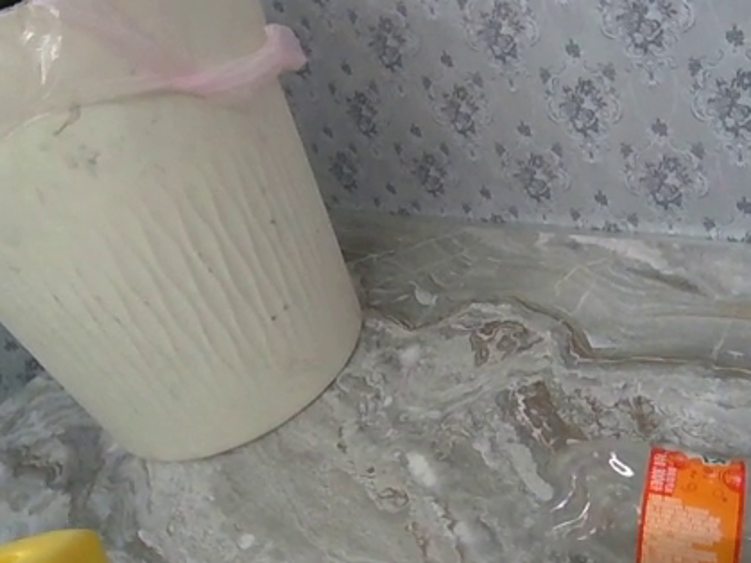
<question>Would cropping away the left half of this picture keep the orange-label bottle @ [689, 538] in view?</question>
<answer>yes</answer>
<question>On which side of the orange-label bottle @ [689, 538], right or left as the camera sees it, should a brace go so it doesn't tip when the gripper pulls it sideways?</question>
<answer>left</answer>
